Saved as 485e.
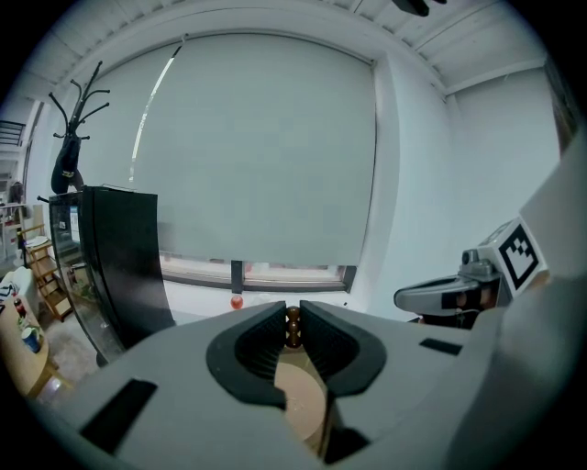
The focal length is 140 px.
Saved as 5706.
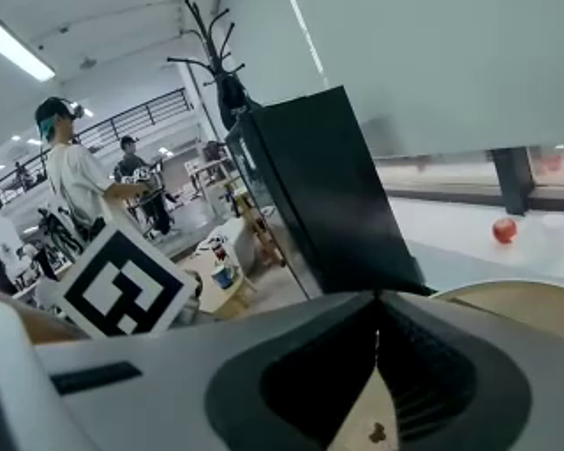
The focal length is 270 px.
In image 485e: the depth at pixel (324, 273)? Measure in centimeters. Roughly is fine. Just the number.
122
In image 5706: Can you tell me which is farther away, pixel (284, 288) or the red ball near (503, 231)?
pixel (284, 288)
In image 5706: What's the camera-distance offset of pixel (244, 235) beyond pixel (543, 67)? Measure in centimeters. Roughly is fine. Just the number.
215
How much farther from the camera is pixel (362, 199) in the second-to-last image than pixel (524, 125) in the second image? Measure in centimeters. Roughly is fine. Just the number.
44
